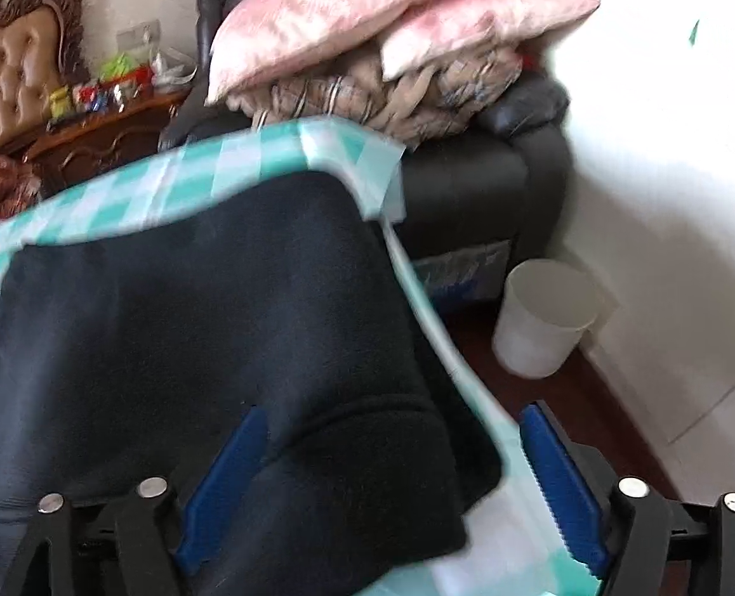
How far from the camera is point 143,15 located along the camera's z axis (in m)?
0.982

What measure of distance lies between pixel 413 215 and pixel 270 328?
0.603 m

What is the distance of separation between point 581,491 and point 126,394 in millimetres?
203

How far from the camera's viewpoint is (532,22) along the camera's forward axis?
621 mm

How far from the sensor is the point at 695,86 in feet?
1.425

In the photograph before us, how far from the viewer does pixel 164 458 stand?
15.8cm

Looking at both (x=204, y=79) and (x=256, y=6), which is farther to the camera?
(x=204, y=79)

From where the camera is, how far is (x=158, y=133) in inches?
38.02

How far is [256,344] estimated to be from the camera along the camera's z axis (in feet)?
0.626

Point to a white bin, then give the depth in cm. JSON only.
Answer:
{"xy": [545, 324], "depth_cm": 80.0}

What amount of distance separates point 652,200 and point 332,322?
78.2cm

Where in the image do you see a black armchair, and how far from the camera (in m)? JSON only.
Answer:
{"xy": [482, 179], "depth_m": 0.754}

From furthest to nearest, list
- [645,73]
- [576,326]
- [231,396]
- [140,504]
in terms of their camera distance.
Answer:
[576,326]
[645,73]
[231,396]
[140,504]

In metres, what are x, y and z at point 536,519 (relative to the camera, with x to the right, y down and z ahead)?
(0.082, 0.110, 0.159)

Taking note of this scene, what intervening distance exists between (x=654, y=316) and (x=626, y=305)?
8.9 centimetres

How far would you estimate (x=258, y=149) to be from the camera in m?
0.460

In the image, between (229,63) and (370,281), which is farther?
(229,63)

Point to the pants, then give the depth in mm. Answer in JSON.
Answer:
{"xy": [202, 344], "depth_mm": 195}

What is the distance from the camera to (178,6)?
1013 mm

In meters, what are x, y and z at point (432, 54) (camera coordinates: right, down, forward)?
(0.119, -0.477, 0.651)
